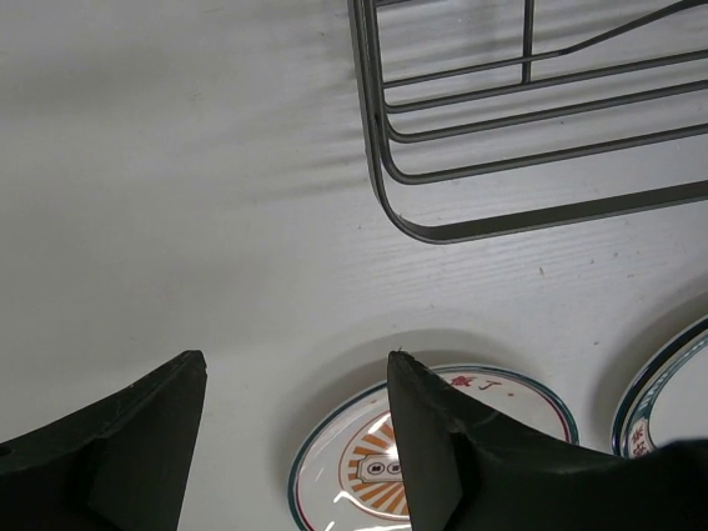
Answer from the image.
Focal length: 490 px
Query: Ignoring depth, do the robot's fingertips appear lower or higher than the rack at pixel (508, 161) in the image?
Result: In the image, the robot's fingertips appear lower than the rack at pixel (508, 161).
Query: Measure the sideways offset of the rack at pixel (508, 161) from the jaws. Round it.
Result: My estimate is 0.10 m to the right.
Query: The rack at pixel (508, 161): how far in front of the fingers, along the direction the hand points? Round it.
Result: Close to 0.13 m.
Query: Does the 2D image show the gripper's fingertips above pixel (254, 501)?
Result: Yes.
